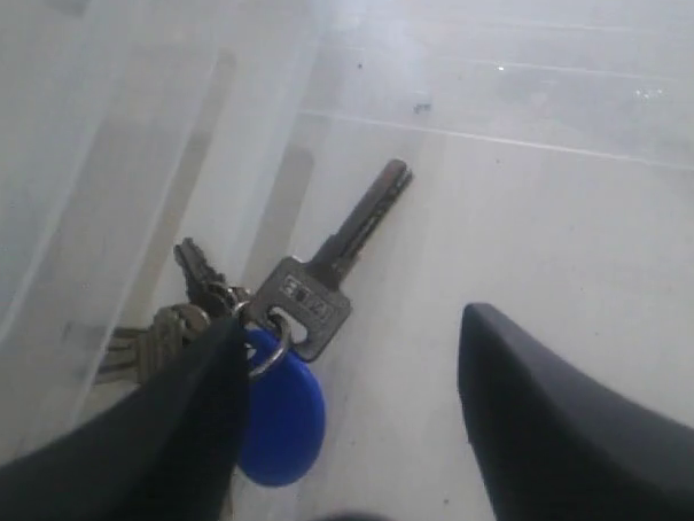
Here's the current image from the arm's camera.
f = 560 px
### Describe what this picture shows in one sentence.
A bunch of metal keys on a ring with a blue tag lies against the side of a pale, translucent container, with two dark, blurry gripper fingers in the foreground.

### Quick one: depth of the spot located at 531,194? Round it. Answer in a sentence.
That's 9 inches.

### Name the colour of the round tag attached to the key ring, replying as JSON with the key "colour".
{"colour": "blue"}

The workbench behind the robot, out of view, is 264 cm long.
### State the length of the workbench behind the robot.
264 cm

